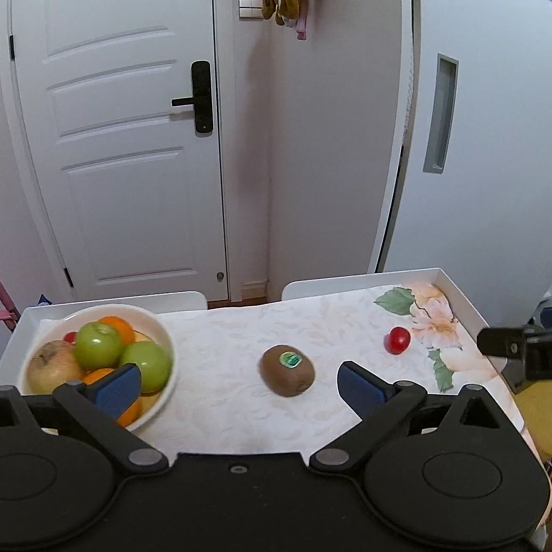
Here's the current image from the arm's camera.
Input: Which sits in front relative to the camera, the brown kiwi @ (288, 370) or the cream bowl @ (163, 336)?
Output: brown kiwi
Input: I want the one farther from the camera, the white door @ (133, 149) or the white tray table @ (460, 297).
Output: white door
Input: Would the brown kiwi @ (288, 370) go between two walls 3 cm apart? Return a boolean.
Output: False
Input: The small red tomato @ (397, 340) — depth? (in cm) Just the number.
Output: 36
